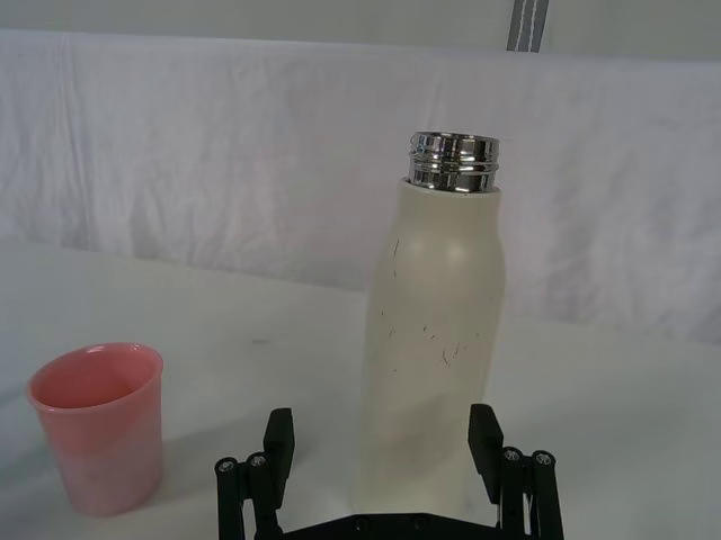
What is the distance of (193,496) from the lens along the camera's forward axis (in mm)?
276

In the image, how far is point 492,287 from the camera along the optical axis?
0.197 m

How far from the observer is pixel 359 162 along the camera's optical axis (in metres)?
0.589

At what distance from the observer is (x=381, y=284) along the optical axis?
0.212 metres

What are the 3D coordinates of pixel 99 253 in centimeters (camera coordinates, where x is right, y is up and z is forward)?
(-41.7, 3.7, 69.2)

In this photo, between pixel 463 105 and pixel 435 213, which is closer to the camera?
pixel 435 213

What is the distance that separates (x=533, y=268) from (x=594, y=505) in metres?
0.355

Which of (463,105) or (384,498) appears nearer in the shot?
(384,498)

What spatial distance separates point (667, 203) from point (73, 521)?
0.652 metres

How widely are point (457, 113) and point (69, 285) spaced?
0.542 meters

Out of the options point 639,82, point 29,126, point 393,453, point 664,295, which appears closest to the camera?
point 393,453

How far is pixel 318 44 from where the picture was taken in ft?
1.830

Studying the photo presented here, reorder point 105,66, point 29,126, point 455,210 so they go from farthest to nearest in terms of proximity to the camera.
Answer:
point 29,126 → point 105,66 → point 455,210

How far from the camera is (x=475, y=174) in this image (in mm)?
193

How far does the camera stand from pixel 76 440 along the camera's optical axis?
232mm

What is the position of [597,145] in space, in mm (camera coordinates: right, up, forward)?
(279, 158, 530)

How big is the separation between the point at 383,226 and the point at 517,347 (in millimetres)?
241

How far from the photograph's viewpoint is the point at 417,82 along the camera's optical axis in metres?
0.543

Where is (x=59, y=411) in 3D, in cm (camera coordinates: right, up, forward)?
(-15.6, -6.8, 22.3)

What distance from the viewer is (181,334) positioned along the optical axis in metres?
0.465

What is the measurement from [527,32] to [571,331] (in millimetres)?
468

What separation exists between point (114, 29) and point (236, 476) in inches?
37.26
